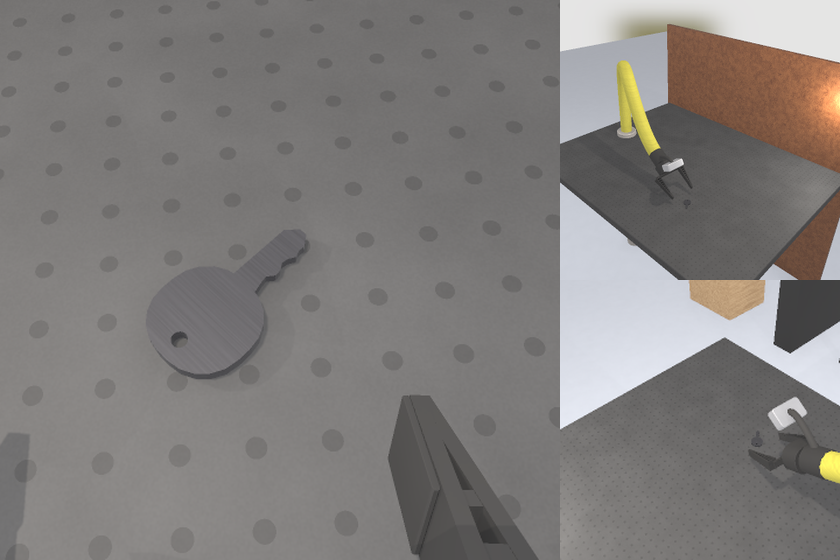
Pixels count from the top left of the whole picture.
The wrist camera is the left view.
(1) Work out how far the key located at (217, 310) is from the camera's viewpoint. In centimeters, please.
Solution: It's 13.1 cm away.
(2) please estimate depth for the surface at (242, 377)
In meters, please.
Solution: Maybe 0.128 m.
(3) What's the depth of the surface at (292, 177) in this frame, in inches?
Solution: Roughly 6.1 in.
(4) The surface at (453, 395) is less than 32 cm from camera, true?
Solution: yes
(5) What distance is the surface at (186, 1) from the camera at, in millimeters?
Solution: The camera is 191 mm from the surface at (186, 1).
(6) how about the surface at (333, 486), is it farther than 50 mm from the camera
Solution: yes
